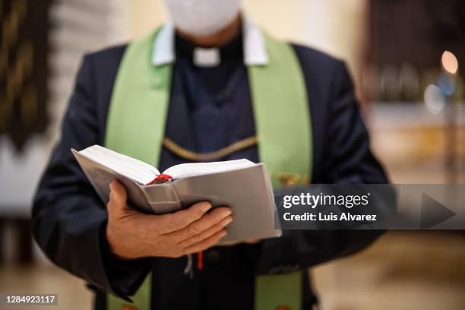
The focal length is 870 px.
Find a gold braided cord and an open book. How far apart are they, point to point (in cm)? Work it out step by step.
Gold braided cord: pixel (211, 154), depth ~ 143.9 cm
Open book: pixel (188, 188), depth ~ 115.9 cm
Gap across the image ~ 5.0 cm
Depth gap = 143.9 - 115.9 = 28.0 cm
Straight-line distance = sqrt(gap across the image**2 + depth gap**2) = sqrt(5.0**2 + 28.0**2) = 28.4 cm
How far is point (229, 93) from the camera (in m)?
1.53
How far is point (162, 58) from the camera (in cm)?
152.4
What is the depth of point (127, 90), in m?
1.49
